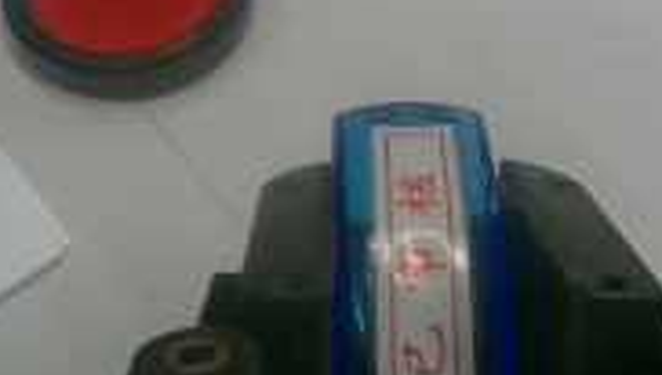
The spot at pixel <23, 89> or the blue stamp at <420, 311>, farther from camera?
the spot at pixel <23, 89>
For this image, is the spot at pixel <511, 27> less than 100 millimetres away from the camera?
no
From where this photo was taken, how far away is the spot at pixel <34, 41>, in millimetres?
210 millimetres
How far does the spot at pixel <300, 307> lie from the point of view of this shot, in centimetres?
7.4 centimetres
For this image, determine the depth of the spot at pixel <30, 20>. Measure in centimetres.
21.3 centimetres
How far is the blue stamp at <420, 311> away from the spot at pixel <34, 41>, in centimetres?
16.1 centimetres
